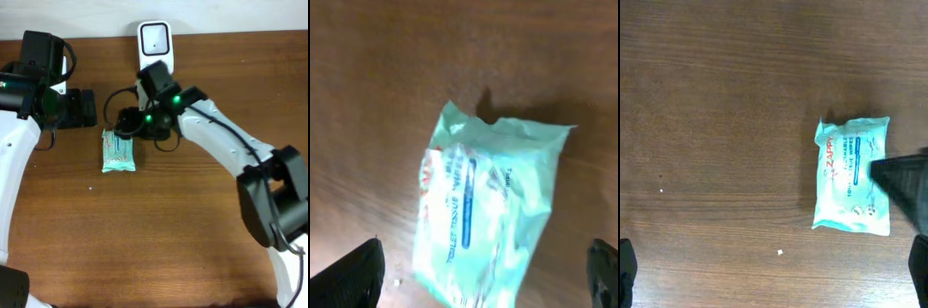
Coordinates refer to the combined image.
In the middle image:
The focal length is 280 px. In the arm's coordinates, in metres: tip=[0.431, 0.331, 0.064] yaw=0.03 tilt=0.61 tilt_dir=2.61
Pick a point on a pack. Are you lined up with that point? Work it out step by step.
Pack: at (488, 210)
Spot straight below the gripper: (525, 218)
Gap right in the picture ≈ -0.017 m
Gap up in the picture ≈ 0.003 m
Picture right, in the arm's axes = (cos(yaw), sin(yaw)) = (cos(0.03), sin(0.03)) = (1.000, 0.030)
Picture up, in the arm's axes = (-sin(yaw), cos(yaw)) = (-0.030, 1.000)
Move = gap right × picture right + gap up × picture up = -0.017 × (1.000, 0.030) + 0.003 × (-0.030, 1.000) = (-0.017, 0.002) m
Goal = tip + move = (0.431, 0.331) + (-0.017, 0.002) = (0.414, 0.333) m
Length of the move = √((-0.017)² + 0.002²) = 0.017 m
Lined up (within 0.02 m)? 0.017 < 0.02, so yes
